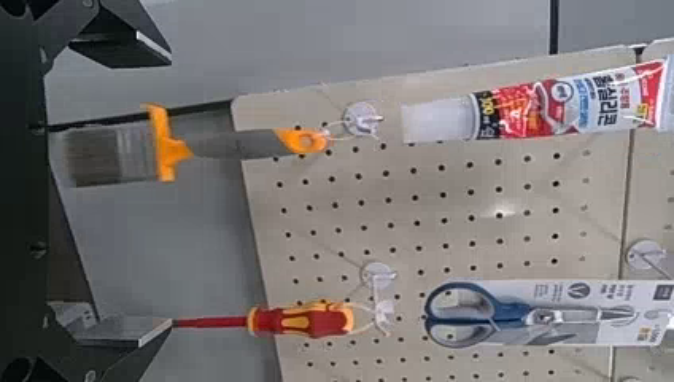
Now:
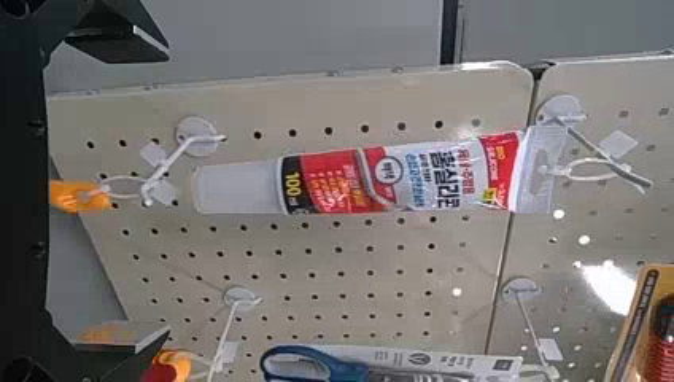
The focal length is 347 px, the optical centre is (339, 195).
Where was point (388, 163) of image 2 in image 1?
[561, 86]
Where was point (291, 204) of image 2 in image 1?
[485, 122]
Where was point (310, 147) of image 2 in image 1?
hidden
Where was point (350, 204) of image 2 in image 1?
[525, 127]
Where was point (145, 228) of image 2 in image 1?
[301, 205]
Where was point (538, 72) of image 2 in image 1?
[639, 49]
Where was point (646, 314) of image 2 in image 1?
out of view
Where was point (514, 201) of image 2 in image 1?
[659, 117]
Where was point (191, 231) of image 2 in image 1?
[341, 206]
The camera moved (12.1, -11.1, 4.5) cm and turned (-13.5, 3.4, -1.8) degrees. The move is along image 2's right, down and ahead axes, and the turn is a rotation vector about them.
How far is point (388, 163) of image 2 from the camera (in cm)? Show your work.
Match in image 1: (561, 86)
Lens distortion: small
With the camera's turn undone = (561, 86) rotated by (13.5, -3.4, 1.8) degrees = (559, 1)
Shift in x = 559 − 388 = 171 px
Pixels from centre = 559 − 339 = 220 px
Depth = (focal length × move right − pixels from centre × move ahead) / shift = (347 × 12.1 − 220 × 4.5) / 171 = (4198.7 − 990) / 171 = 3208.7 / 171 = 18.8 cm
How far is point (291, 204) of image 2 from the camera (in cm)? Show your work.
Match in image 1: (485, 122)
Lens distortion: small
With the camera's turn undone = (485, 122) rotated by (13.5, -3.4, 1.8) degrees = (475, 38)
Shift in x = 475 − 291 = 184 px
Pixels from centre = 475 − 339 = 136 px
Depth = (focal length × move right − pixels from centre × move ahead) / shift = (347 × 12.1 − 136 × 4.5) / 184 = (4198.7 − 612) / 184 = 3586.7 / 184 = 19.5 cm
